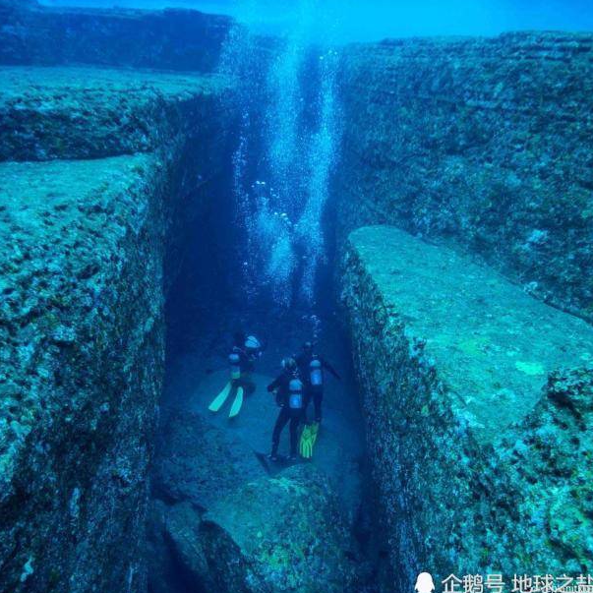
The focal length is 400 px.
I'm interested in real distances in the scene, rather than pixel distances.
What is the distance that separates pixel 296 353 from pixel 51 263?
8.16 metres

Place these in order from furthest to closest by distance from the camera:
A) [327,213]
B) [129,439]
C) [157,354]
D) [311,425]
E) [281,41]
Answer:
[281,41], [327,213], [311,425], [157,354], [129,439]

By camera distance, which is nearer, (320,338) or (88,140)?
(88,140)

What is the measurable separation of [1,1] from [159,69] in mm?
6374

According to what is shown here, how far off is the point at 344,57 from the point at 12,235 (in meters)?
14.3

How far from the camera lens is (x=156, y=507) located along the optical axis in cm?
638

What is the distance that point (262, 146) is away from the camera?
2088cm

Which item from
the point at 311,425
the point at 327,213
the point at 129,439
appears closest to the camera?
the point at 129,439

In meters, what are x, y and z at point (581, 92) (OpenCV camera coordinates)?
(4.23, -3.03, 5.85)

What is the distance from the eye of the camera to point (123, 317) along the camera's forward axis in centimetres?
435

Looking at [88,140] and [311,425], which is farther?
[311,425]

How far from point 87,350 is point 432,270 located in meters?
5.55

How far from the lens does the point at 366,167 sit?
36.7 feet

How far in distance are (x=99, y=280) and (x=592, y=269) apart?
6445mm

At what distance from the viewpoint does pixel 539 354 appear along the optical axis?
186 inches

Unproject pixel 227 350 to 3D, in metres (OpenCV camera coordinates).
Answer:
(-1.91, 1.49, 11.00)

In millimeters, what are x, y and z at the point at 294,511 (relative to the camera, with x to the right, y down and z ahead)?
(-29, 2995, 5559)

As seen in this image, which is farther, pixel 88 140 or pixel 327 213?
pixel 327 213

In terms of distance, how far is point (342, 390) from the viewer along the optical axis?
9.89 metres

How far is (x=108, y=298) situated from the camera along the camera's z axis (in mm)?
4024

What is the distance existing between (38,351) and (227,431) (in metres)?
5.86

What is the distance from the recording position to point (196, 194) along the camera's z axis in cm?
1084

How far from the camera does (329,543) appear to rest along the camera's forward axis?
5.62 m
